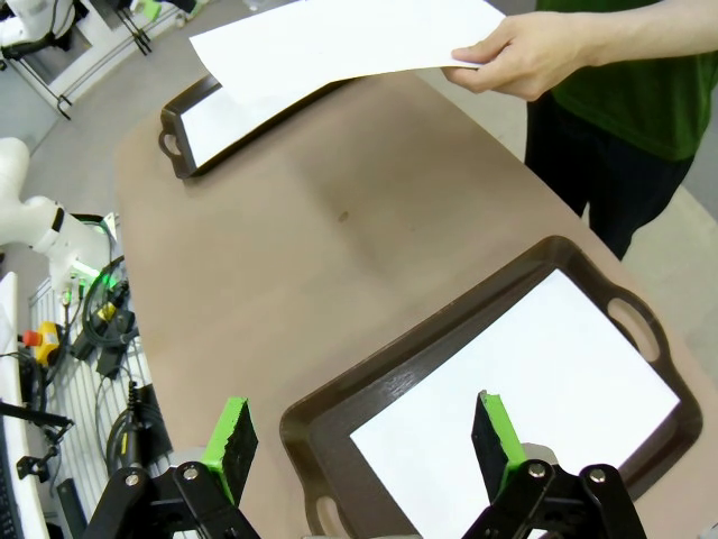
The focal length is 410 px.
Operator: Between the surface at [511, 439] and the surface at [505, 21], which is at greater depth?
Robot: The surface at [505, 21]
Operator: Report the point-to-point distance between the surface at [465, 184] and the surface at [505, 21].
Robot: About 9.4 inches
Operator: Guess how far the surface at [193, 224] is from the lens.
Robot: About 24.3 inches
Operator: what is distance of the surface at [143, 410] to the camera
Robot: About 25.6 inches
